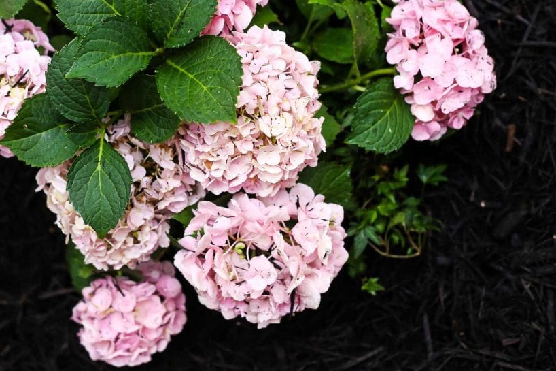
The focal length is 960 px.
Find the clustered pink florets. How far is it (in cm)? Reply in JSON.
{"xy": [260, 122], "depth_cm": 85.6}
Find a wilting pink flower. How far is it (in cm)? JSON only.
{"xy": [264, 253], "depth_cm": 89.1}
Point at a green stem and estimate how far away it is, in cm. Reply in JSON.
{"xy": [357, 80], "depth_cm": 98.9}
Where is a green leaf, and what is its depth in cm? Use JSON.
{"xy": [100, 186], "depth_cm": 87.2}
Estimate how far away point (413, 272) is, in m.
1.098
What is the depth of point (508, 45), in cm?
106.1
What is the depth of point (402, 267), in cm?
110.0
